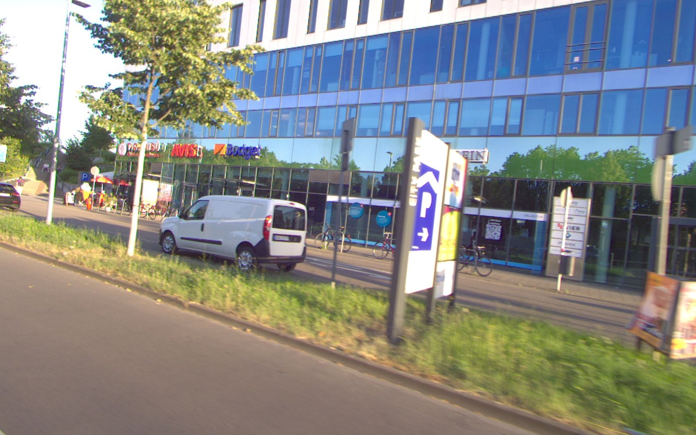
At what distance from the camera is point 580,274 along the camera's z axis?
50.9 feet

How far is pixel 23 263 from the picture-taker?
7891mm

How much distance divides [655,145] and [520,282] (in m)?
9.21

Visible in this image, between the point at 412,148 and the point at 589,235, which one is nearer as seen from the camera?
the point at 412,148

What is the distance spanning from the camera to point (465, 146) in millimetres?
18513

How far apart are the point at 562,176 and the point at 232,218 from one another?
520 inches

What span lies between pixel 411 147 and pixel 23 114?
1674 cm

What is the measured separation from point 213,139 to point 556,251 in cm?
2129

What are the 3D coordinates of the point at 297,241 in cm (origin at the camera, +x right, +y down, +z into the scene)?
(-132, 60, 1049)

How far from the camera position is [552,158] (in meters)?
16.7

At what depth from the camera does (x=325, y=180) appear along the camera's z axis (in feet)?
72.8

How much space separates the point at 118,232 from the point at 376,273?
11.4 metres

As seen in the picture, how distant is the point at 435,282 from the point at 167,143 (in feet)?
91.6

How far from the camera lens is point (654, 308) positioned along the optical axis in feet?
17.2

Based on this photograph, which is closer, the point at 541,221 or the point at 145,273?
the point at 145,273

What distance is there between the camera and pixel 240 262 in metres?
9.95

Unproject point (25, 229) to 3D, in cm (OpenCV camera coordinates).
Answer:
(-925, 32, 1131)

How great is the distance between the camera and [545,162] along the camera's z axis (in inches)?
663

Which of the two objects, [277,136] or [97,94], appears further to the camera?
[277,136]

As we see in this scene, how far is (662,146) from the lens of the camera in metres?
5.55

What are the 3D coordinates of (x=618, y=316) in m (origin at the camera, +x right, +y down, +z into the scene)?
(6.55, 2.31, 10.02)

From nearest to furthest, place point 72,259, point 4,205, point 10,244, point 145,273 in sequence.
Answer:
point 145,273, point 72,259, point 10,244, point 4,205

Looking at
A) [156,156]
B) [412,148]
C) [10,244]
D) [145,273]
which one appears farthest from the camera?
[156,156]
